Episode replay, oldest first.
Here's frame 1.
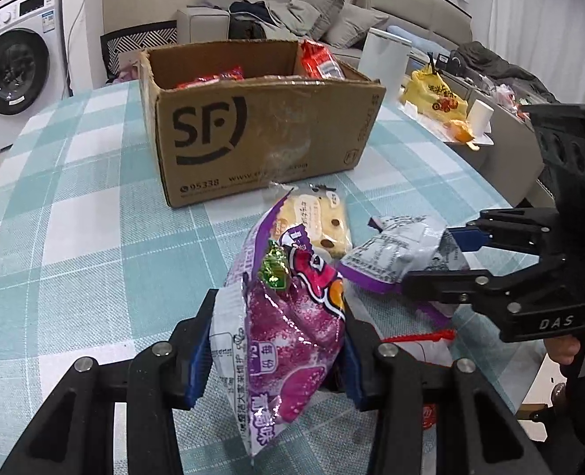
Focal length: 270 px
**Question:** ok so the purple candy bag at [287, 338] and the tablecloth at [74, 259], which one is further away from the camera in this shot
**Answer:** the tablecloth

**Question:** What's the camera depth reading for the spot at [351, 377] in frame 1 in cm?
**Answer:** 7.6 centimetres

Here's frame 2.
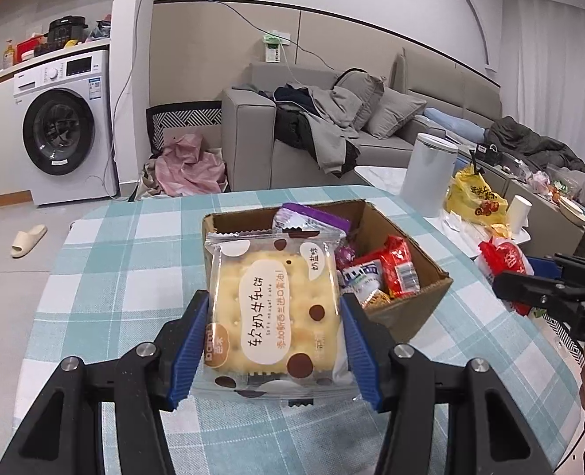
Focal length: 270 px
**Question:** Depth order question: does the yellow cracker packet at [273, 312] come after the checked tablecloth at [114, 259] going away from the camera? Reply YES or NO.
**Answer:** NO

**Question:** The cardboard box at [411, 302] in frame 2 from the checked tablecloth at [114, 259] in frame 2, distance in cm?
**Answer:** 45.3 centimetres

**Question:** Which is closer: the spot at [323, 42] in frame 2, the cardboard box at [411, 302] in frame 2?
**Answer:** the cardboard box at [411, 302] in frame 2

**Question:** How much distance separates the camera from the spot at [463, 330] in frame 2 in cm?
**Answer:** 35.6 centimetres

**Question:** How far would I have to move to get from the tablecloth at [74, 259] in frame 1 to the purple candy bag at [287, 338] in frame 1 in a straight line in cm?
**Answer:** 22.6 centimetres

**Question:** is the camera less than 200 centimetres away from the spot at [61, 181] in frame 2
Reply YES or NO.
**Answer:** YES

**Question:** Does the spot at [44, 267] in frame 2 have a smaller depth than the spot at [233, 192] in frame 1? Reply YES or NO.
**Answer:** NO

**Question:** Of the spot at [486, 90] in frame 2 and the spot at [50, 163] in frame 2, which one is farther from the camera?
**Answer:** the spot at [486, 90] in frame 2

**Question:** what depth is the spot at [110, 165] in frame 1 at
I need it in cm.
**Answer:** 28.4 centimetres

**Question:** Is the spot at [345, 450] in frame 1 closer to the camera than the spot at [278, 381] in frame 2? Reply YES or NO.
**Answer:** NO

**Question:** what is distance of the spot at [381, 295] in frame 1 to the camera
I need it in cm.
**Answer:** 21.5 centimetres

